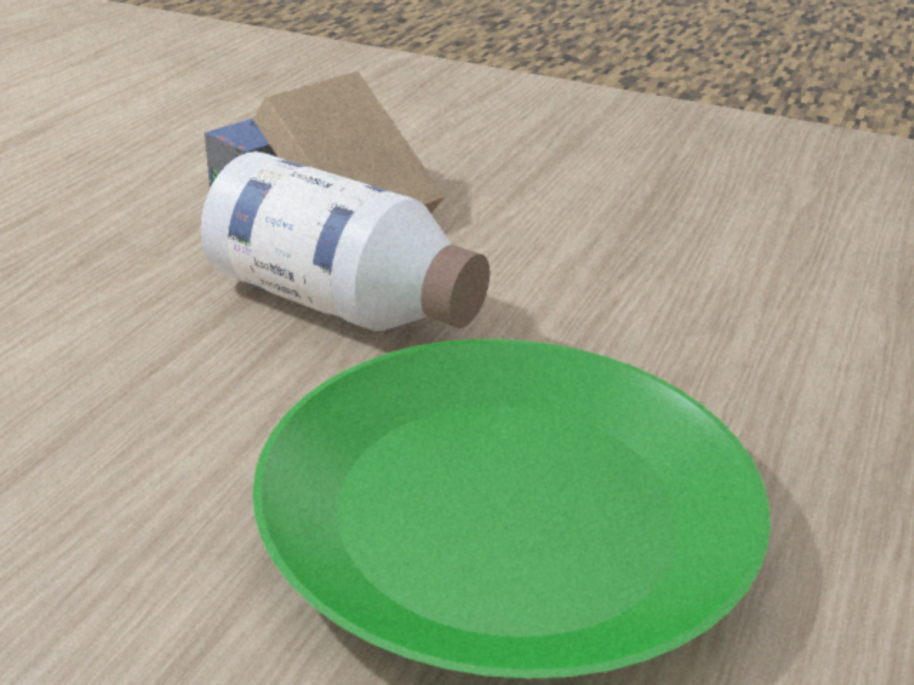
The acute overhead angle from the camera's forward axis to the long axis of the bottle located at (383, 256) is 59 degrees.
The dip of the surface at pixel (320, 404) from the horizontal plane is 34 degrees.
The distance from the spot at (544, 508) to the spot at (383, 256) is 11.9 cm.
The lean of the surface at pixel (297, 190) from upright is 69 degrees.
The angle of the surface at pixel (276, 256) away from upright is 8 degrees.
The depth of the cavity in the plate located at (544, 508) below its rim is 1.3 cm.
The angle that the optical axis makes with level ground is 32 degrees.
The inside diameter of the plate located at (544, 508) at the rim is 15.6 cm.
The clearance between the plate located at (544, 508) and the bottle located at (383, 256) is 0.8 cm.
